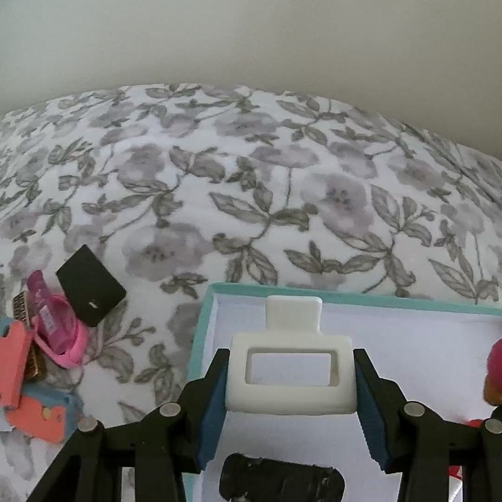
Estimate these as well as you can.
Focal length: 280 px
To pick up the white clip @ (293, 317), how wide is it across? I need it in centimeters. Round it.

5 centimeters

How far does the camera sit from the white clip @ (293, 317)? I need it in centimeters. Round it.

12 centimeters

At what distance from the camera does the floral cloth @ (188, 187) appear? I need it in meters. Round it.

0.25 meters

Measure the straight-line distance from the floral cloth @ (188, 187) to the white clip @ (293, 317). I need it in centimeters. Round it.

20 centimeters

